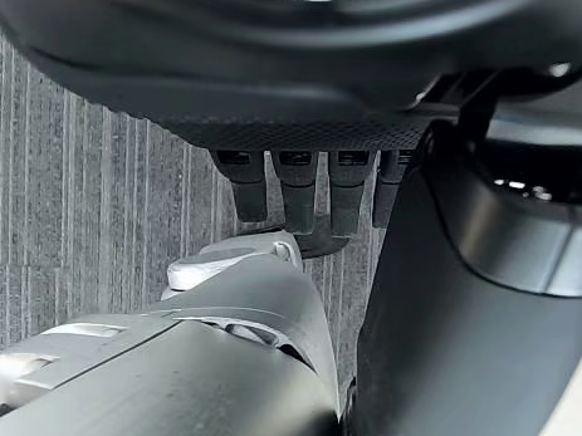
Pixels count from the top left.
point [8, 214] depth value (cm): 60.1
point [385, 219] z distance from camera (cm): 15.9
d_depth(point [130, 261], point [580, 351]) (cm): 55.0
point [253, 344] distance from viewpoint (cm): 13.4
